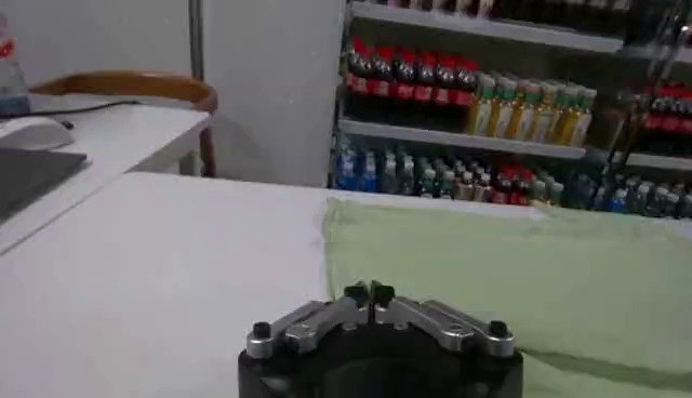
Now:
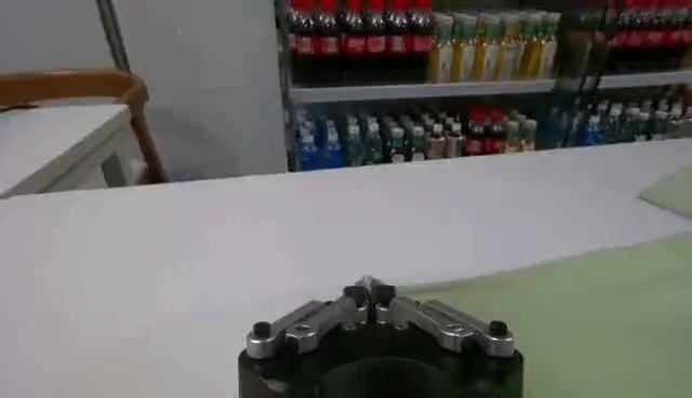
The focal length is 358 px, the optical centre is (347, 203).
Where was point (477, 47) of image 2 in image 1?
[514, 108]
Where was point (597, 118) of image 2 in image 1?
[624, 192]
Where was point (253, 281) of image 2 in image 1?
[306, 259]
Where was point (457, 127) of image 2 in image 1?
[486, 177]
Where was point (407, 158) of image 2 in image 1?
[435, 197]
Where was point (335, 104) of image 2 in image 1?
[378, 139]
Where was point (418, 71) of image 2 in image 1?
[457, 122]
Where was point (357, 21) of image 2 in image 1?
[409, 70]
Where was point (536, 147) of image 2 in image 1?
[563, 206]
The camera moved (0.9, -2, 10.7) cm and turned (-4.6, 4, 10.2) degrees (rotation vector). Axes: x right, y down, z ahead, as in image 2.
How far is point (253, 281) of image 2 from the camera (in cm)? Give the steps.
In image 1: (306, 259)
Lens distortion: small
Without the rotation = (306, 259) rotated by (4.6, -4, -10.2) degrees = (289, 239)
Parallax in y = 239 - 281 = -42 px
Pixels from centre = 239 - 203 = 36 px
Depth = (focal length * move down - pixels from centre * move ahead) / parallax = (358 * (-2) - 36 * 10.7) / (-42) = (-716 - 385.2) / (-42) = -1101.2 / (-42) = 26.2 cm
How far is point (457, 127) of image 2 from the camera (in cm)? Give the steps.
In image 1: (486, 177)
Lens distortion: small
Without the rotation = (486, 177) rotated by (4.6, -4, -10.2) degrees = (450, 127)
Parallax in x = 450 - 457 = -7 px, too small to triangulate
Depth: about 123.9 cm
